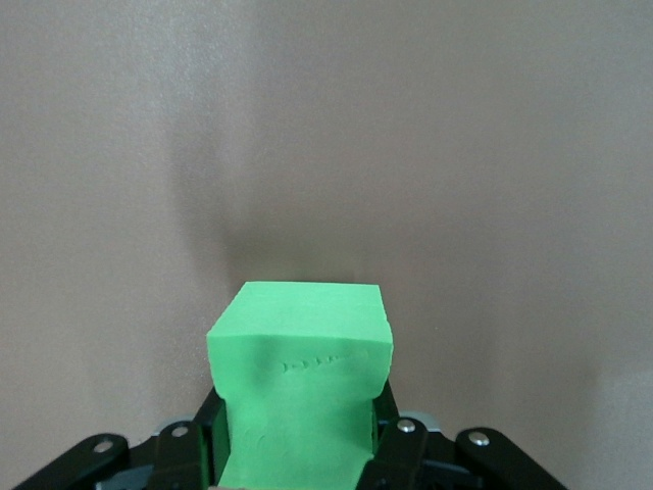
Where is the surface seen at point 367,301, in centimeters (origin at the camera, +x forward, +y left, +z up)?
(16.1, -1.6, -2.2)

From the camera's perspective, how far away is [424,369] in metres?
0.207

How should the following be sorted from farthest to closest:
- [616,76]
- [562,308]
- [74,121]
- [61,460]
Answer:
[562,308]
[616,76]
[74,121]
[61,460]

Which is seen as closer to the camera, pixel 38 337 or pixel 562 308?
pixel 38 337

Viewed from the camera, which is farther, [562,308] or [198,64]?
[562,308]

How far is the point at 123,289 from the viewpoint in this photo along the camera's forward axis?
0.584 feet

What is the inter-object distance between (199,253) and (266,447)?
0.287ft

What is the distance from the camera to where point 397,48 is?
0.170 metres

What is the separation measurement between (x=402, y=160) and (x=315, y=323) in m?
0.087

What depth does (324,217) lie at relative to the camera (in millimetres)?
182

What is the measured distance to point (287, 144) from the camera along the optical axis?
173 mm

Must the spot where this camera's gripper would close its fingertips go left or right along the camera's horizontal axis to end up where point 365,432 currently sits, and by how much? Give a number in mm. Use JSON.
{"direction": "right", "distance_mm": 24}

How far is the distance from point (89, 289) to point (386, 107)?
0.511ft

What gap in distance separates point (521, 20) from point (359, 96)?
0.079 meters

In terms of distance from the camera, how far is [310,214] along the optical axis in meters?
0.181

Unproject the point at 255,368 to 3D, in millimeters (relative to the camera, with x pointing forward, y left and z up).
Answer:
(131, 24, -40)

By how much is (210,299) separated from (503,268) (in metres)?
0.145

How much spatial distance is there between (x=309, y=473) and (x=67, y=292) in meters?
0.131

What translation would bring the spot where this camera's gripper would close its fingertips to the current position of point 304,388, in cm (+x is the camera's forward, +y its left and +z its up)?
(-3.2, -0.3, 1.2)

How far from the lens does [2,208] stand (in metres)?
0.166

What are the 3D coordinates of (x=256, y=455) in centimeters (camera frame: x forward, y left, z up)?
(13.6, 2.5, -7.2)

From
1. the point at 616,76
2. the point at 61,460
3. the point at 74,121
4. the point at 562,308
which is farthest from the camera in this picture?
the point at 562,308

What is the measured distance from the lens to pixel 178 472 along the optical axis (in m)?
0.089

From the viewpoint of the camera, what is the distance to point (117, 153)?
0.166 metres

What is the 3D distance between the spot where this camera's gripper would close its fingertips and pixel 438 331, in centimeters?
7.9

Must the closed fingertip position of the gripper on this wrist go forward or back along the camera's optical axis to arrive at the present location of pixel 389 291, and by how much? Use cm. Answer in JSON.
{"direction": "forward", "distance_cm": 3.1}

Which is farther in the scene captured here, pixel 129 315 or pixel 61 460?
pixel 129 315
